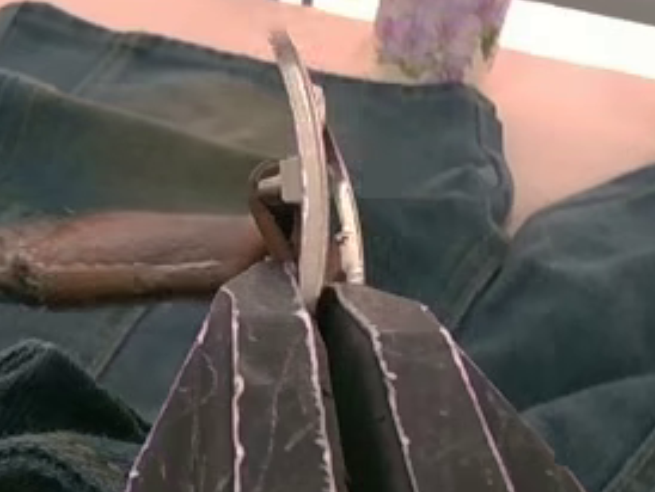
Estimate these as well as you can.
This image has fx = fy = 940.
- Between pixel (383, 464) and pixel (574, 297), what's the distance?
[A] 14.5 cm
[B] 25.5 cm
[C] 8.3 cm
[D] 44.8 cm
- B
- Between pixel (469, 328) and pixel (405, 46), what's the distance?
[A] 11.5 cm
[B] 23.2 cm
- B
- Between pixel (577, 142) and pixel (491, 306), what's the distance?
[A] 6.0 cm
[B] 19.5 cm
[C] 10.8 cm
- B
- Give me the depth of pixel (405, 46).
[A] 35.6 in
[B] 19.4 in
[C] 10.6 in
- B
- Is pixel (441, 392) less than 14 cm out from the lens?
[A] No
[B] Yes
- B
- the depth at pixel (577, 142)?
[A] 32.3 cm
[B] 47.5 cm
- B
